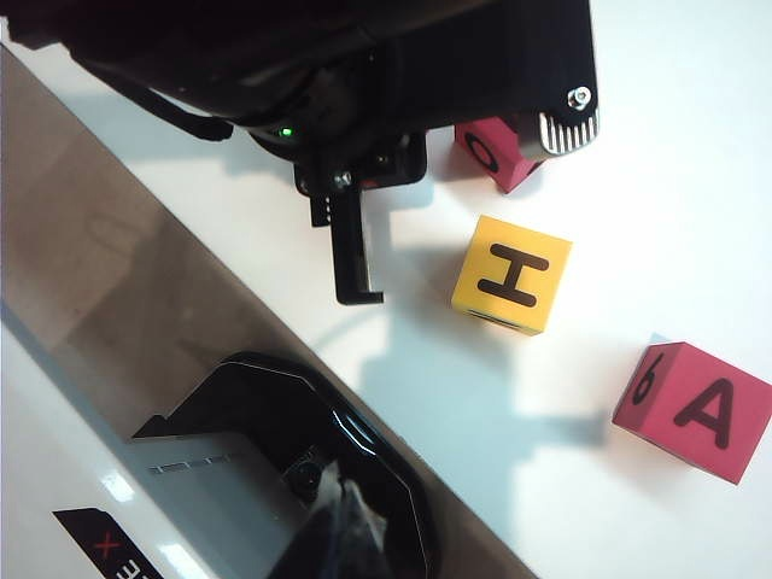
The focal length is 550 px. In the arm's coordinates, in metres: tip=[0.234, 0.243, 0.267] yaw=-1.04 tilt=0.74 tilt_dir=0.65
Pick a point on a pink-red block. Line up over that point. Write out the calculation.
Pink-red block: at (489, 139)
Going straight down, the gripper lands at: (425, 422)
Gap right in the picture ≈ 0.036 m
Gap up in the picture ≈ 0.154 m
Picture right, in the arm's axes = (cos(yaw), sin(yaw)) = (cos(-1.04), sin(-1.04)) = (0.506, -0.862)
Picture up, in the arm's axes = (-sin(yaw), cos(yaw)) = (0.862, 0.506)
Move = gap right × picture right + gap up × picture up = 0.036 × (0.506, -0.862) + 0.154 × (0.862, 0.506) = (0.151, 0.047) m
Goal = tip + move = (0.234, 0.243) + (0.151, 0.047) = (0.385, 0.290) m
Length of the move = √(0.151² + 0.047²) = 0.158 m
Lined up to begin with (within 0.02 m)? 0.158 ≥ 0.02, so no
